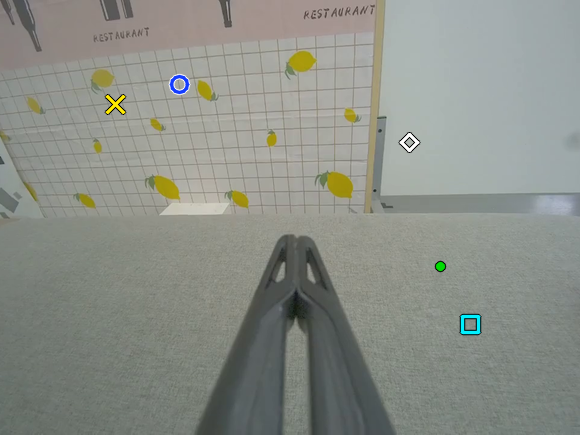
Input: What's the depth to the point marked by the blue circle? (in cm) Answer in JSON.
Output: {"result_cm": 85.4}
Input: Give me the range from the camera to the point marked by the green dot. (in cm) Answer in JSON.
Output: {"result_cm": 32.4}
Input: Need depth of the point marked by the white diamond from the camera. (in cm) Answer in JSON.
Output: {"result_cm": 101.9}
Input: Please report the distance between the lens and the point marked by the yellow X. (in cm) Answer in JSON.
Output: {"result_cm": 90.2}
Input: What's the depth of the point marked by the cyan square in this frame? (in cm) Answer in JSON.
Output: {"result_cm": 25.2}
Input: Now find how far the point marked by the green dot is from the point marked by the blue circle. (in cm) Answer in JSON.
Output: {"result_cm": 84.1}
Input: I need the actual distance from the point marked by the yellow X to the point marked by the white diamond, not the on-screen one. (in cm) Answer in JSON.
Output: {"result_cm": 95.9}
